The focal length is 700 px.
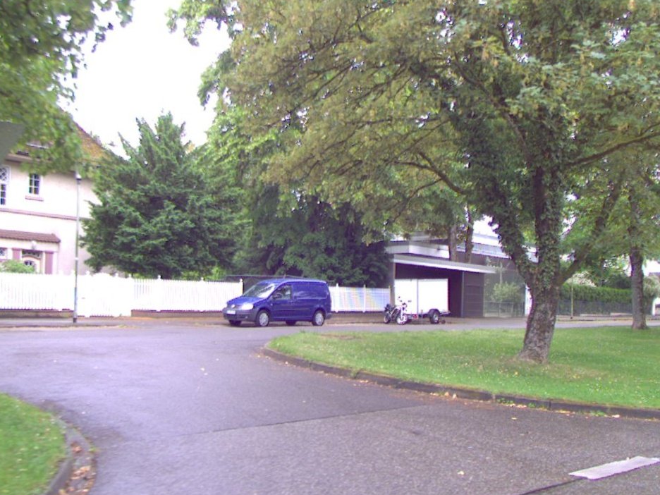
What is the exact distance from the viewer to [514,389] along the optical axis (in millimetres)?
10786

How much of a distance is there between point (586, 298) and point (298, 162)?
46.9 m

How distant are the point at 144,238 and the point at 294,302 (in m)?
6.54

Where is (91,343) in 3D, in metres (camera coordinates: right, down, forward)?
(-5.06, 1.95, 14.33)

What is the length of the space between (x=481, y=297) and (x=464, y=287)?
224 cm

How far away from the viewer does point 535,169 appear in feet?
45.8

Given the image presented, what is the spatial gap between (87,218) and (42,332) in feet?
47.7

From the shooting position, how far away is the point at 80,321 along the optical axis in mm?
22064

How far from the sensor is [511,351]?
17.6 m

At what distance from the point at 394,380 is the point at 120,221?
748 inches

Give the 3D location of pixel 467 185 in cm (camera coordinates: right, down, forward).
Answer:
(306, -134, 1636)

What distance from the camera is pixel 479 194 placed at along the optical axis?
1442 centimetres

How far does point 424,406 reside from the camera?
958 cm

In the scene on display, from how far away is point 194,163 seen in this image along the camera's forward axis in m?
30.1

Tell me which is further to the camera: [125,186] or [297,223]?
[297,223]

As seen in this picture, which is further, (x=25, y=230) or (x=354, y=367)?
(x=25, y=230)

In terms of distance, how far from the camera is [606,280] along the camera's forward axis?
7179 centimetres

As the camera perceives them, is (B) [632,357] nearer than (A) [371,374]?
No

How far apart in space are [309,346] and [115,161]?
18.8 metres

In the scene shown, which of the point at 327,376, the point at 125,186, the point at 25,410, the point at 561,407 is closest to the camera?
the point at 25,410

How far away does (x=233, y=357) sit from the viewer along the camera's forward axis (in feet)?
44.5

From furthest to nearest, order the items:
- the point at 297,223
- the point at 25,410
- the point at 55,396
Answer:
the point at 297,223, the point at 55,396, the point at 25,410

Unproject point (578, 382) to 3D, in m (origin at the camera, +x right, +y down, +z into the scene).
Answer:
(4.24, 2.24, 12.29)
